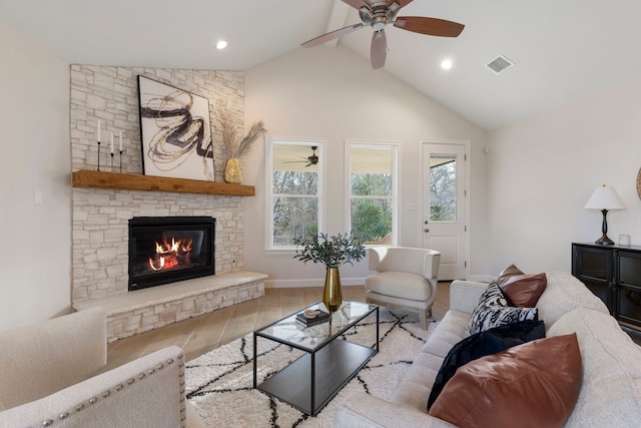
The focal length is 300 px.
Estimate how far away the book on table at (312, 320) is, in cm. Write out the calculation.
Edges: (297, 322), (328, 313)
Real size ≈ 22.6 cm
Size in the image = √((328 - 297)² + (322 - 313)²) = 32 px
Distance = focal length × real size / size in the image = 300 × 22.6 / 32 = 211.9 cm
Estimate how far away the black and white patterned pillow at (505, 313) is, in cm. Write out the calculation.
Edges: (468, 325), (537, 310)
Real size ≈ 38.7 cm
Size in the image = √((537 - 468)² + (325 - 310)²) = 71 px
Distance = focal length × real size / size in the image = 300 × 38.7 / 71 = 163.5 cm
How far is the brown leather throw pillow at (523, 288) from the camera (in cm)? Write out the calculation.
Edges: (499, 286), (546, 286)
Real size ≈ 28.7 cm
Size in the image = 546 - 499 = 47 px
Distance = focal length × real size / size in the image = 300 × 28.7 / 47 = 183.2 cm
